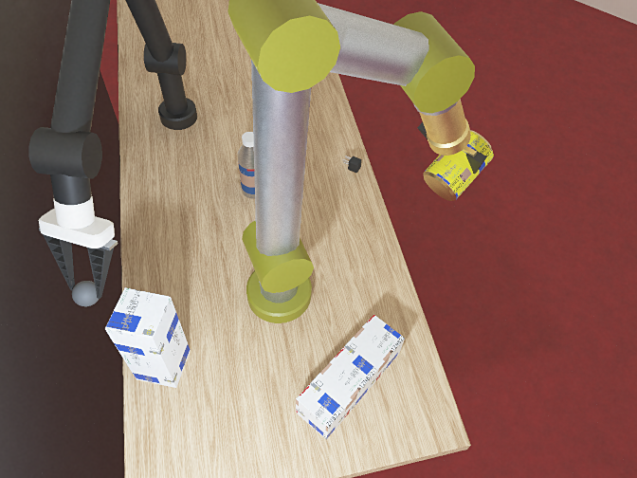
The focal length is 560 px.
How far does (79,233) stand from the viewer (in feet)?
2.762

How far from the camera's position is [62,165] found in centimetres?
77.8

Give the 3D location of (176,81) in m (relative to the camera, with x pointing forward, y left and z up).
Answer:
(1.240, 0.309, 0.346)

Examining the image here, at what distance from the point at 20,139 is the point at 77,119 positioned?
42.9cm

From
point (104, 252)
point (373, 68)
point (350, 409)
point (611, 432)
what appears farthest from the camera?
point (611, 432)

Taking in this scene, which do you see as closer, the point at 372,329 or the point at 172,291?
the point at 372,329

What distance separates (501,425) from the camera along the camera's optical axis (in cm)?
173.5

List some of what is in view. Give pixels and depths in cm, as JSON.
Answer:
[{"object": "can", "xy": [456, 170], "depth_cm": 93.1}, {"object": "box", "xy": [149, 337], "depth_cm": 81.0}, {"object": "ball", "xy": [84, 293], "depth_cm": 92.3}]

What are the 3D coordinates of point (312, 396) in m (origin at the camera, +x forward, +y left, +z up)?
(0.895, 0.009, -0.253)

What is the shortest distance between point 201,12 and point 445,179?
1.024 meters

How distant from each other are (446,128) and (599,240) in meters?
1.638

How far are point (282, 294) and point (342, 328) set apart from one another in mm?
135

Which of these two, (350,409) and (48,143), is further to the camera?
(350,409)

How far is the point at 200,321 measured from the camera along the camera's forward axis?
1.043 meters

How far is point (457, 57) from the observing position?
70.3cm

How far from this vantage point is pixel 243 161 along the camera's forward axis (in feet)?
3.704

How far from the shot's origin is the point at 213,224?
1173 millimetres

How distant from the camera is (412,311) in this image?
1067 millimetres
